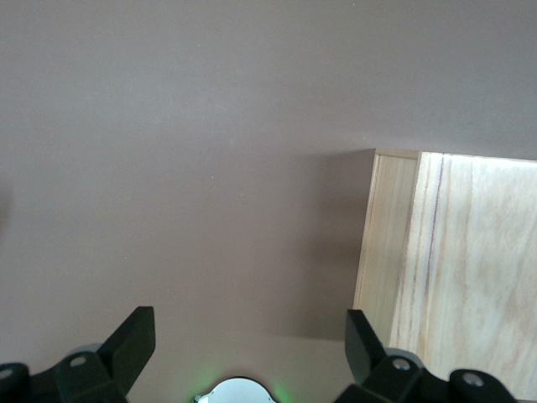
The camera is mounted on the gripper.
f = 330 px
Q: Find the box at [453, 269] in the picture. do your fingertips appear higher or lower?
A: lower
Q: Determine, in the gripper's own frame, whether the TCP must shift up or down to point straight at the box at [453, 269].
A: down
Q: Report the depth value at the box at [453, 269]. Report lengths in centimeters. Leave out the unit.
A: 44
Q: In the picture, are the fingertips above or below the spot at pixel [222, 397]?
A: above
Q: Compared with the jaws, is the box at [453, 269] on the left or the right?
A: right
